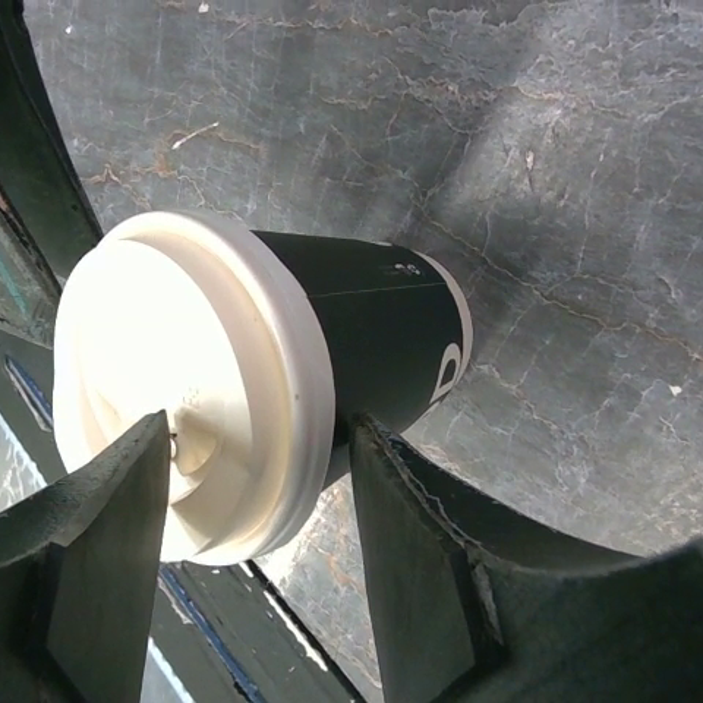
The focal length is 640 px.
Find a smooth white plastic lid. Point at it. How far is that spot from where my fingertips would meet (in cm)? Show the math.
Where the fingertips would meet: at (259, 425), depth ≈ 15.0 cm
Smooth white plastic lid: at (189, 337), depth ≈ 13.5 cm
Ahead = object depth − fingertip depth = 13.5 − 15.0 = -1.5 cm
Right of the fingertips ≈ -1.5 cm
Down from the fingertips ≈ -2.0 cm
Distance = √(ahead² + right² + down²) = √((-1.5)² + (-1.5)² + (-2.0)²) = 2.9 cm
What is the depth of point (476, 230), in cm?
21.0
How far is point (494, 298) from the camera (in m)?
0.210
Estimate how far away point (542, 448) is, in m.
0.208
